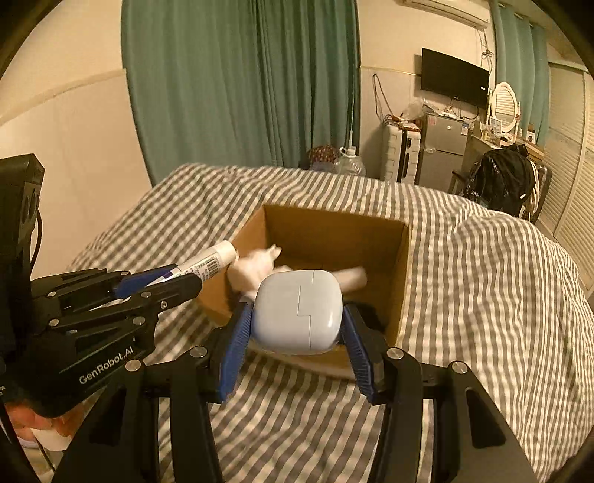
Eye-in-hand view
does the pale blue rounded case @ 297,310 sit closer to the lens than the tube @ 208,262 does
Answer yes or no.
yes
what is distance of the surface at 251,391 to the camera
(Unit: cm)
Approximately 24.2 centimeters.
What is the distance between the camera and the surface at 306,274? (Unit: cm)
About 11.9 centimeters from the camera.
How far apart are the tube @ 208,262 and the surface at 448,134 in real space, point to point? (Unit: cm)
198.3 centimeters or so.
